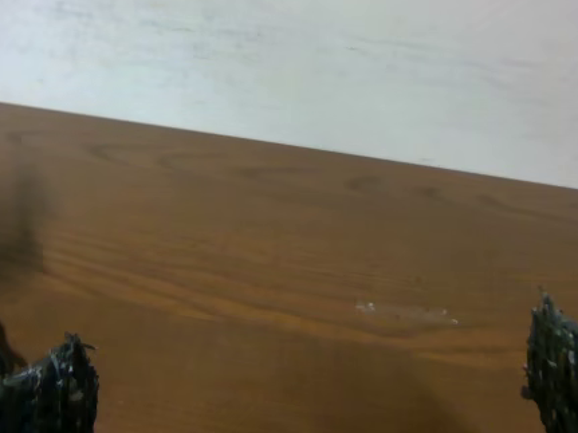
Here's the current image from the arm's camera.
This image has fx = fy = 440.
Can you tell how far the spot at (338, 81) is from the camera? Roughly is fine.
=> 57 cm
From where this photo was taken, how far away is the spot at (157, 75)? Roughly is fine.
=> 60 cm
need distance the spot at (280, 158) to the spot at (51, 366)
Roughly is fine.
=> 51 cm
Nearer to camera: the spot at (20, 342), or the spot at (280, 158)?
=> the spot at (20, 342)
The spot at (220, 311) is it farther from camera than the spot at (51, 366)? (yes/no)
=> yes
